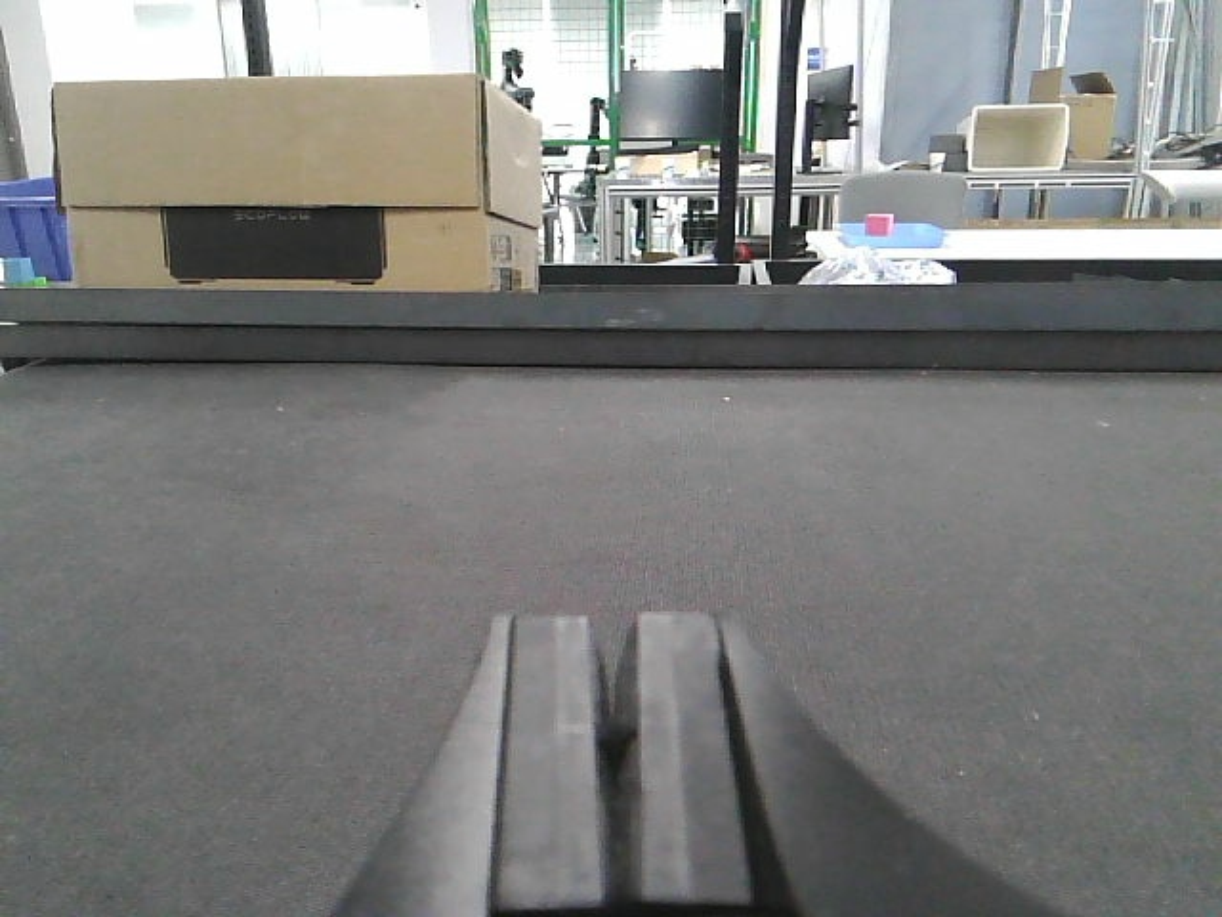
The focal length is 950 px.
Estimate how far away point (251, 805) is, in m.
0.349
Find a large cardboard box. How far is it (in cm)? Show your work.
Position in the image: (281, 182)
Endpoints: (60, 182), (537, 182)
Apparent size = 537 - 60 = 477 px
Real size: about 52.0 cm
Distance from the camera = focal length * real size / apparent size = 950 * 52.0 / 477 = 103.6 cm
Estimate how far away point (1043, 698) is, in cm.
40.2
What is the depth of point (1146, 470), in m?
0.653
